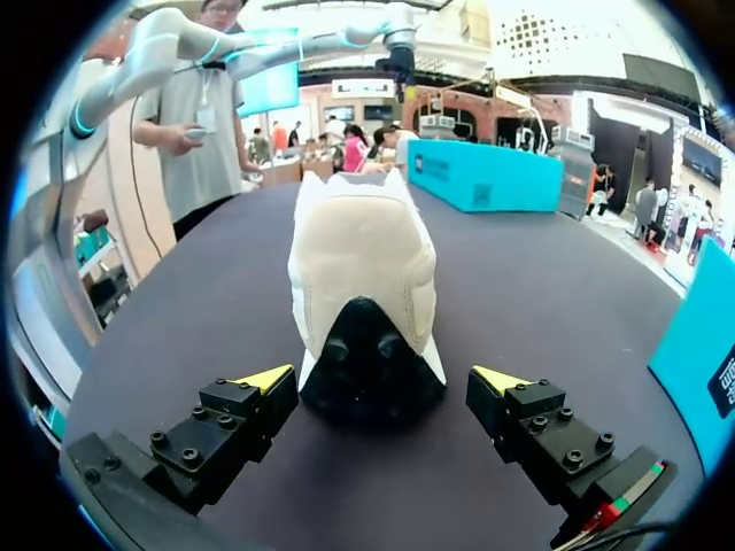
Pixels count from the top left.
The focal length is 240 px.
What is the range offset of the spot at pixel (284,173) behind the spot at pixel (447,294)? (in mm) 2177
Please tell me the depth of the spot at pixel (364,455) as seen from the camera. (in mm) 110
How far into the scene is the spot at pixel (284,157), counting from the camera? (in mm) 2873
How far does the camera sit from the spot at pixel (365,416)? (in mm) 120
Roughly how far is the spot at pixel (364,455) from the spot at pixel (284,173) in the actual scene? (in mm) 2887
